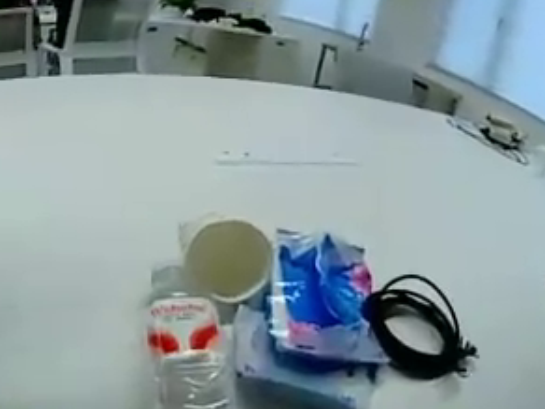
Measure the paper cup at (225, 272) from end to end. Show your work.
Real size: about 6.9 cm
Endpoints: (225, 217), (225, 303)
Size in pixels = 303 - 217 = 86 px
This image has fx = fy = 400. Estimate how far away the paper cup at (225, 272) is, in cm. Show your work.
Depth = focal length * real size / size in pixels = 400 * 6.9 / 86 = 32.1 cm
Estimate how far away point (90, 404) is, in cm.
24.4
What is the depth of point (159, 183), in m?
0.507
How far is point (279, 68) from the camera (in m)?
3.334
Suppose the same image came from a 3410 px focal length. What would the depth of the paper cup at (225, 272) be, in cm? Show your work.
Depth = focal length * real size / size in pixels = 3410 * 6.9 / 86 = 273.6 cm
